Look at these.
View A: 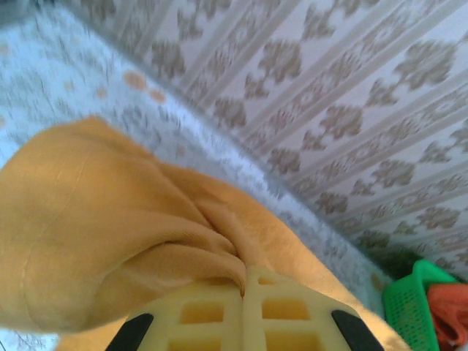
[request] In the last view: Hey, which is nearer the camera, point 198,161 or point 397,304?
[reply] point 198,161
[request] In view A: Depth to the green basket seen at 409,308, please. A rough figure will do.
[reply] 20 in
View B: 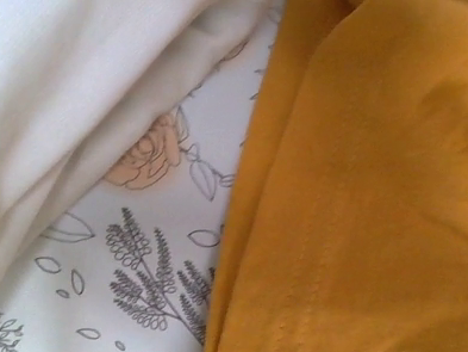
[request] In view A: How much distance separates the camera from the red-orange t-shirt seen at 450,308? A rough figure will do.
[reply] 21 in
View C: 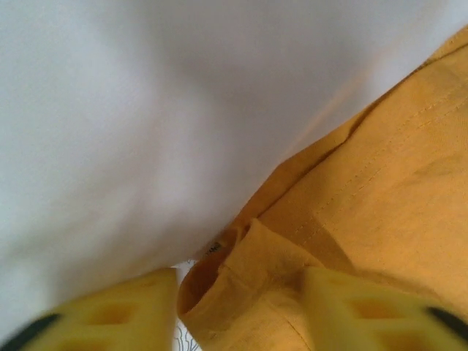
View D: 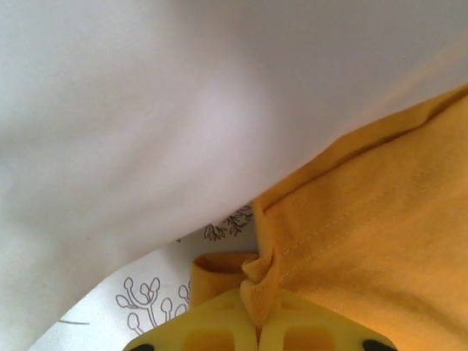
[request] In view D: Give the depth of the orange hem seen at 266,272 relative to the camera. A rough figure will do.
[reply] 3 in
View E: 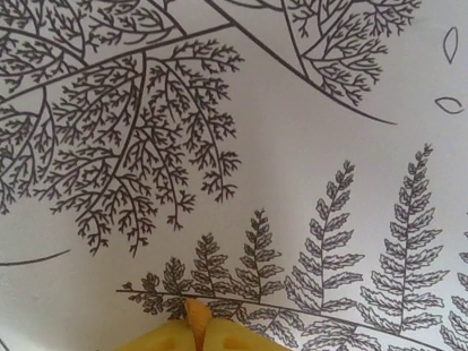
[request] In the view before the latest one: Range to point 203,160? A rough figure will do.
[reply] 3 in
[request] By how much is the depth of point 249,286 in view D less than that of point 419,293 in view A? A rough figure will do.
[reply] 17 in
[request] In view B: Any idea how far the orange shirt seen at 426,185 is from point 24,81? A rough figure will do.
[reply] 4 in
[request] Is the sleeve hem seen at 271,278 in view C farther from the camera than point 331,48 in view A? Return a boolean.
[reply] false
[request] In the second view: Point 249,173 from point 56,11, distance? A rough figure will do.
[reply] 3 in
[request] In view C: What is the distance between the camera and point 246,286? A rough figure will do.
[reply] 4 in
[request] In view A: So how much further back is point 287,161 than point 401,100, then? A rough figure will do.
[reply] 6 in
